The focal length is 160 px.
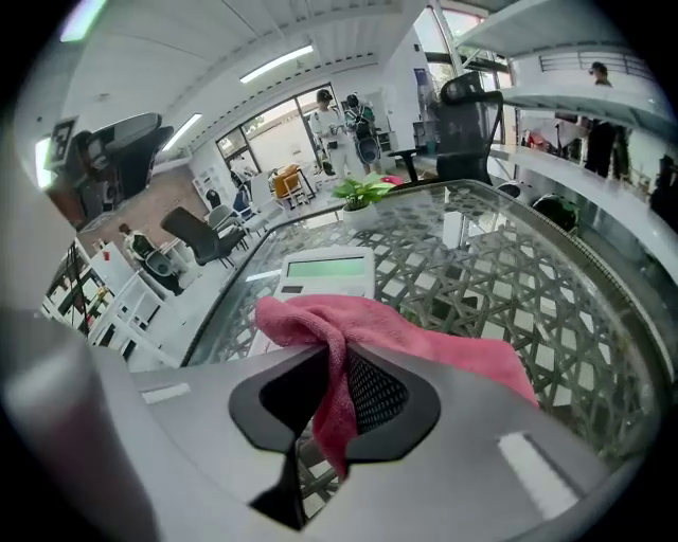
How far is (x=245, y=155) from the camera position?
11.668ft

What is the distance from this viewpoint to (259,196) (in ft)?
5.640

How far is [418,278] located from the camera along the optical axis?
0.621 ft

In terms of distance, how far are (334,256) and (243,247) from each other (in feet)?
8.905

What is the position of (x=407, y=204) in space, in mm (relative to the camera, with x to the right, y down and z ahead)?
(161, -140, 344)

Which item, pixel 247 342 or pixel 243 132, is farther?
pixel 243 132

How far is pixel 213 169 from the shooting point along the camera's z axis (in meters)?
3.351

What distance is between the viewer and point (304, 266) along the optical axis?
0.617 feet

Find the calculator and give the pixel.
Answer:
(323, 278)

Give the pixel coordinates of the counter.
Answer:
(509,266)

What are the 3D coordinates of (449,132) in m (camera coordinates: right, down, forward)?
(0.720, -0.852, 0.724)

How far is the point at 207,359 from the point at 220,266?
2.675 m

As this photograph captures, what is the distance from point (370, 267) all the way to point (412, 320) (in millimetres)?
74

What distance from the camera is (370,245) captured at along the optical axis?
274mm

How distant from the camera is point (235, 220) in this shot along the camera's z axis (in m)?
1.426

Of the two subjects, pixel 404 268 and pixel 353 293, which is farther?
pixel 404 268

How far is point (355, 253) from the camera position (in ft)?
0.529

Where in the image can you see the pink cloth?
(424, 340)

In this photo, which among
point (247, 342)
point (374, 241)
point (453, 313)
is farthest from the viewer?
point (374, 241)

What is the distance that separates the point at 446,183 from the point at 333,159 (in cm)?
201.8
